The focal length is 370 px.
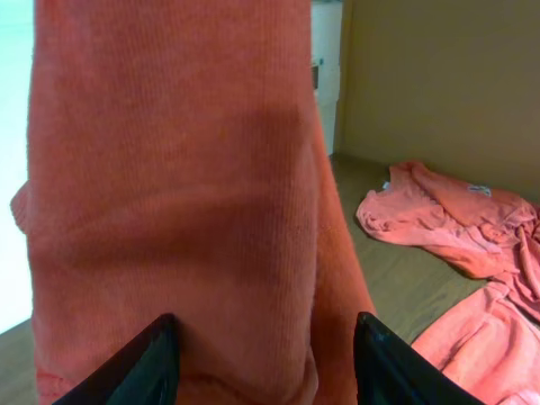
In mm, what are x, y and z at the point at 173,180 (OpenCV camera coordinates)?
(-22, -5, 82)

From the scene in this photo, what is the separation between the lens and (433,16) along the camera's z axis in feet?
2.436

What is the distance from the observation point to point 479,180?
80.5cm

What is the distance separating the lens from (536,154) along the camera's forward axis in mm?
716

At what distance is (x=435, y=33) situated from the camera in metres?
0.751

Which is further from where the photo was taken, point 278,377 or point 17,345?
point 17,345

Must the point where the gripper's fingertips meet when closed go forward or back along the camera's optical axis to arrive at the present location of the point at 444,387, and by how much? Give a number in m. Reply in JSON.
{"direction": "back", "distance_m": 0.036}

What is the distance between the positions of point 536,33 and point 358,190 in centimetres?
42.5

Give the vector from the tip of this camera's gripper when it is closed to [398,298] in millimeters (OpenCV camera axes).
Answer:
(186, 104, 428)

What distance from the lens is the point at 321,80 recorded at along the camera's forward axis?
0.847 meters

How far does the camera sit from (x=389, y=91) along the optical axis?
86.3 cm

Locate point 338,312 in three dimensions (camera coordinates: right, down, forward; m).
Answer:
(0.017, 0.028, 0.092)

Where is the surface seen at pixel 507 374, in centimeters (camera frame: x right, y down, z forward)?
(26.8, 19.4, 40.8)

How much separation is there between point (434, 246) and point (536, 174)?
307 mm

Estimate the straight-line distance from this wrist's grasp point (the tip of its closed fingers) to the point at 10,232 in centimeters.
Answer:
48.0

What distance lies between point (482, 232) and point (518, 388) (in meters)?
0.313

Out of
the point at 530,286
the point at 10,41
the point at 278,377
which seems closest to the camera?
the point at 278,377

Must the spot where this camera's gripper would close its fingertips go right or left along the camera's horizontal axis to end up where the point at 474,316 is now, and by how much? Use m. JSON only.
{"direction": "right", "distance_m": 0.274}

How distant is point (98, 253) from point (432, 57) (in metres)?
0.849

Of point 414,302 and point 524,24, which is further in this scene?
point 524,24

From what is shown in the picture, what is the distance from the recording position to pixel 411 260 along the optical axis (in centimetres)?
59.9

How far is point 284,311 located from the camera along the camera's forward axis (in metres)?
0.079

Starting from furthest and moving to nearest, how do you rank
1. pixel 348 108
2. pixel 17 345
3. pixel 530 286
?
pixel 348 108 → pixel 530 286 → pixel 17 345

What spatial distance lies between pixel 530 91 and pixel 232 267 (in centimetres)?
81.2

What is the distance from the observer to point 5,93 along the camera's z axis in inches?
15.78

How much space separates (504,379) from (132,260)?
46.8 centimetres
